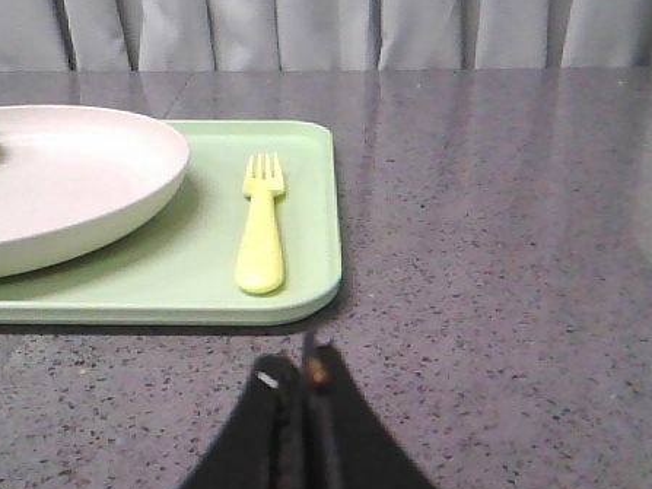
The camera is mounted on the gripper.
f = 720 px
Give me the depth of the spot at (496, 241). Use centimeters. around 37.8 cm
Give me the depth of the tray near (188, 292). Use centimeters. around 32.3 cm
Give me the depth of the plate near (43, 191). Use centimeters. around 43.0 cm
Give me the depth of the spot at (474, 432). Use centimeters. around 24.8 cm
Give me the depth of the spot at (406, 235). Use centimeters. around 38.2 cm
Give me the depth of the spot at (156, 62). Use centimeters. around 73.4 cm
